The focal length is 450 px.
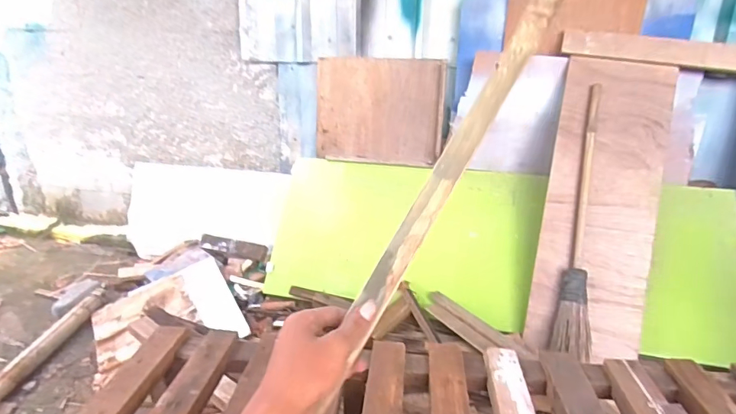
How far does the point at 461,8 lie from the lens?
161.7 cm

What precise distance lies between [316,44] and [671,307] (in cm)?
157.1

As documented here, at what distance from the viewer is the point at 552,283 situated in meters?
1.388

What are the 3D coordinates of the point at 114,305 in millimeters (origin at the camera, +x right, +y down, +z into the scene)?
(-934, 365, 1664)

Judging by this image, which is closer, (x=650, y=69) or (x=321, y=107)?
(x=650, y=69)

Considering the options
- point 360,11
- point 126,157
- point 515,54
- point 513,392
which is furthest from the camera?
point 126,157

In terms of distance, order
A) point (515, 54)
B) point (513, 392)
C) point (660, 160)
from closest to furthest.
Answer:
point (515, 54) → point (513, 392) → point (660, 160)

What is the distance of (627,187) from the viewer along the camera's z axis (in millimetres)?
1379

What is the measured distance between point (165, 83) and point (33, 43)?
30.24 inches

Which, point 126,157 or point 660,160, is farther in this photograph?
point 126,157

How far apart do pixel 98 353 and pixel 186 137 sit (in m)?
1.038

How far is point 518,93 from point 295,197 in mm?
911

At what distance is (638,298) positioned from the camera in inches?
52.41

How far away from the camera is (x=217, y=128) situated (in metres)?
2.062

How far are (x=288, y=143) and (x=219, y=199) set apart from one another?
468 millimetres

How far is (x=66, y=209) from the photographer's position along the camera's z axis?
2385 mm

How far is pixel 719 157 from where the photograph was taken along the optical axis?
151.1 cm

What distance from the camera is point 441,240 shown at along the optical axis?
169.9 cm

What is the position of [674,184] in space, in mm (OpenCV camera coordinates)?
(1056, -78, 1555)

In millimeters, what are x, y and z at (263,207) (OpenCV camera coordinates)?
(-476, 2, 2060)

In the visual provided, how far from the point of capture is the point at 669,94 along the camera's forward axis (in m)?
1.405

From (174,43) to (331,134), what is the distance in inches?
32.71

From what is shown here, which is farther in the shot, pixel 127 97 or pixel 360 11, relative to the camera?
pixel 127 97
